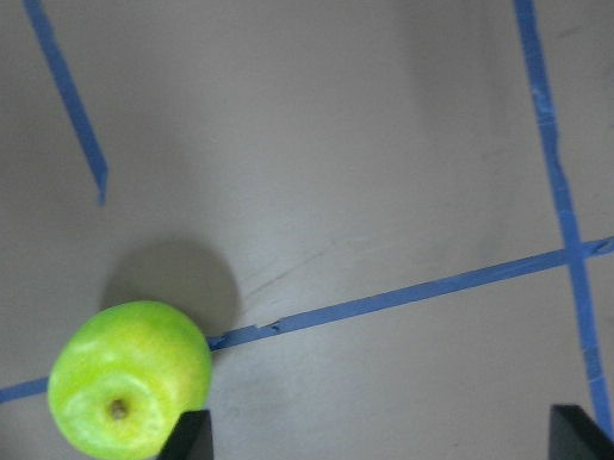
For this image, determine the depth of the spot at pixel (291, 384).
~34.5 cm.
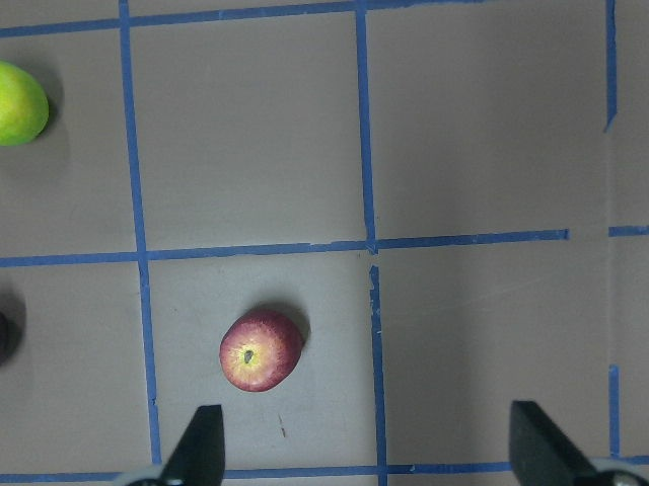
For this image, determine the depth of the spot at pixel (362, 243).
~48.1 cm.
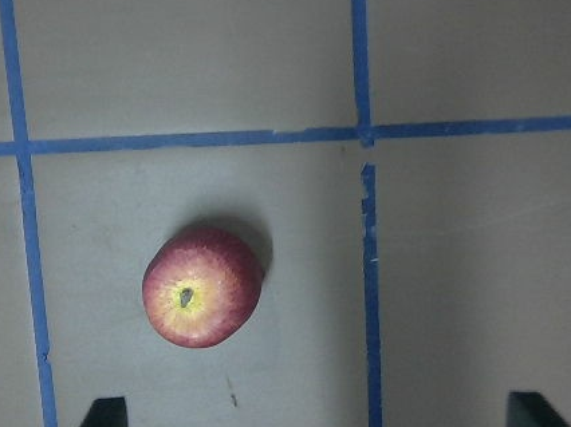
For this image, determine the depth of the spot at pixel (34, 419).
~46.9 cm.
